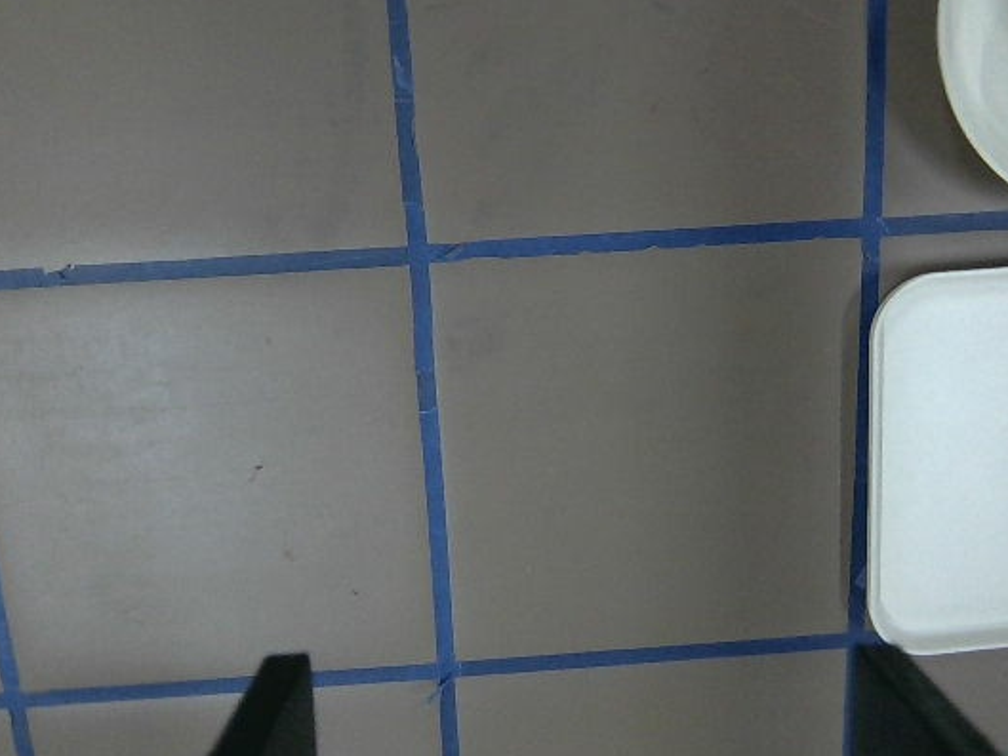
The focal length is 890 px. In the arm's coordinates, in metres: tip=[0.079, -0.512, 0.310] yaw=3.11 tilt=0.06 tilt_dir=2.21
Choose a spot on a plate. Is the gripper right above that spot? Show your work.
Plate: pixel (991, 539)
Where the gripper would land: (510, 362)
Gap right in the picture ≈ 0.272 m
Gap up in the picture ≈ -0.112 m
Picture right, in the arm's axes = (cos(yaw), sin(yaw)) = (cos(3.11), sin(3.11)) = (-1.000, 0.032)
Picture up, in the arm's axes = (-sin(yaw), cos(yaw)) = (-0.032, -1.000)
Move = gap right × picture right + gap up × picture up = 0.272 × (-1.000, 0.032) + (-0.112) × (-0.032, -1.000) = (-0.268, 0.121) m
New position = tip + move = (0.079, -0.512) + (-0.268, 0.121) = (-0.189, -0.391) m
Distance to move = √((-0.268)² + 0.121²) = 0.294 m
Lined up (within 0.02 m)? 0.294 ≥ 0.02, so no
